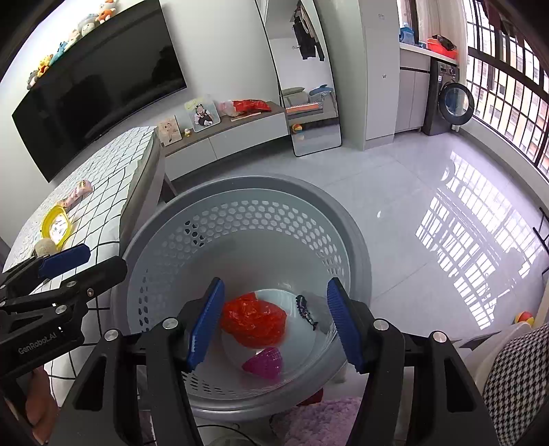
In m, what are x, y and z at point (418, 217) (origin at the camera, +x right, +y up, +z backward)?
(0.802, 0.092, -0.995)

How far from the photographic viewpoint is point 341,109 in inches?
53.78

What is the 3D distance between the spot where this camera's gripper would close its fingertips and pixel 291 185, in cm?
13.8

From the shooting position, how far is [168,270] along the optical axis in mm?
264

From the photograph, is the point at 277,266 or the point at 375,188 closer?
the point at 277,266

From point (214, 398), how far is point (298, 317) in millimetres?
270

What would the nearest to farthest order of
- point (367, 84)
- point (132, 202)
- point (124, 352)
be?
1. point (124, 352)
2. point (132, 202)
3. point (367, 84)

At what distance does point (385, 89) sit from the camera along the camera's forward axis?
3.516ft

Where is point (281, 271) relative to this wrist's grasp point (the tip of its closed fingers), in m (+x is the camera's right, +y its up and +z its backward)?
(0.008, -0.026, -0.225)

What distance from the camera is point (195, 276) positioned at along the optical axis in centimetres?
31.1

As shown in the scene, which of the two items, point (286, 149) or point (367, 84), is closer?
point (367, 84)

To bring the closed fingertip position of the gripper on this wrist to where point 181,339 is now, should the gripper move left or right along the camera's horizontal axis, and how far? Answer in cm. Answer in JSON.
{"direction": "left", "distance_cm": 3.7}

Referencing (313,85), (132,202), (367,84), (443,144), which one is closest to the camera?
(132,202)

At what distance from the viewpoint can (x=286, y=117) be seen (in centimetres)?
128.7

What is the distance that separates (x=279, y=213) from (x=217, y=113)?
132.1 centimetres

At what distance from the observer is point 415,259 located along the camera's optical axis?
85.6 cm

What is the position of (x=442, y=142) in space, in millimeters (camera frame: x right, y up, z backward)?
(1626, 896, -1440)

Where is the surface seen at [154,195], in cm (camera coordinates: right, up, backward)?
(-19.9, 6.4, -30.1)

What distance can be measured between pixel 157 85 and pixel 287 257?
1399 millimetres

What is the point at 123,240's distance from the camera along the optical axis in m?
0.205

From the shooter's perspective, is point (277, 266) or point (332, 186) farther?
point (332, 186)

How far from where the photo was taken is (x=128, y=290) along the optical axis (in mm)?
186

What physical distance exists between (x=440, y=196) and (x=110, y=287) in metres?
1.547

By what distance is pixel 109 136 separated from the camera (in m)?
1.046

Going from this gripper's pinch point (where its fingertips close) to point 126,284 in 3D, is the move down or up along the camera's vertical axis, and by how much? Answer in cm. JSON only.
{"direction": "down", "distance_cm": 2.0}

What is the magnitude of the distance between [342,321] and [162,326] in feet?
0.258

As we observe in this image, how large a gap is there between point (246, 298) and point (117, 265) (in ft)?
0.910
